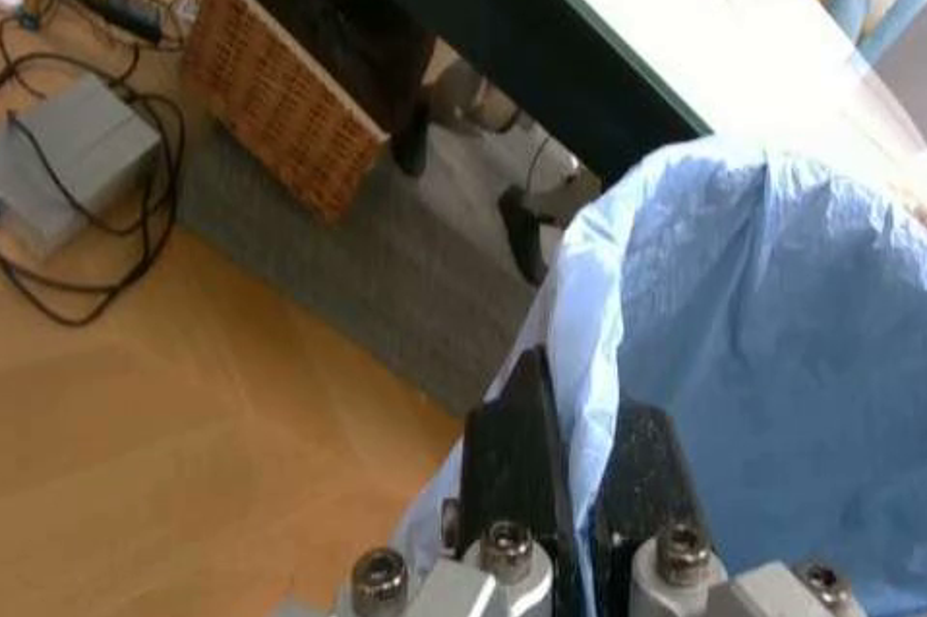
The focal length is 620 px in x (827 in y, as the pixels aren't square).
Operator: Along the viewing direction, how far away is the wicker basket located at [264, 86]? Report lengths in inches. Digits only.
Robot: 36.3
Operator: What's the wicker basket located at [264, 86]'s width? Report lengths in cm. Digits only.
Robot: 16.9
